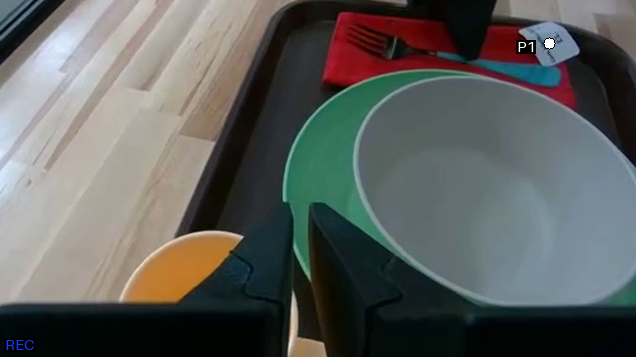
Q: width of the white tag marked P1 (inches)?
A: Approx. 1.6 inches.
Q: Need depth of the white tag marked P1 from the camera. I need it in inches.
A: Approx. 15.7 inches.
